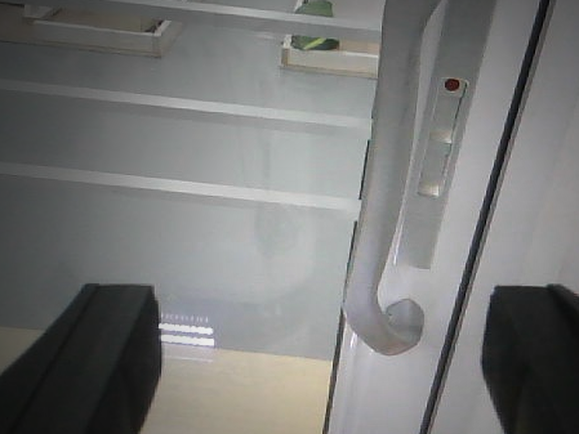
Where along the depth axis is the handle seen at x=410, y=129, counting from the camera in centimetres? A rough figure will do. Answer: 35 cm
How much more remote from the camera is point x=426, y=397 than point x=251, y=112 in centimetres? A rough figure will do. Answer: 13 cm
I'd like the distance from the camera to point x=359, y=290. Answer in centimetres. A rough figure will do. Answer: 41 cm
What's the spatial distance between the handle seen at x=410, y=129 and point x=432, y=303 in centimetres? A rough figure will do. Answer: 17 cm
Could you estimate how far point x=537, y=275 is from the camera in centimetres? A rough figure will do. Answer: 46 cm
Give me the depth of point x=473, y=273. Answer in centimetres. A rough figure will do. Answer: 46 cm
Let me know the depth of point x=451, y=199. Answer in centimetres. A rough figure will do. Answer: 42 cm
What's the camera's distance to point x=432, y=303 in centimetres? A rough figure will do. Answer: 48 cm
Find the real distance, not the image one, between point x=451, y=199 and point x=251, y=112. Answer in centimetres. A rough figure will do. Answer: 14 cm
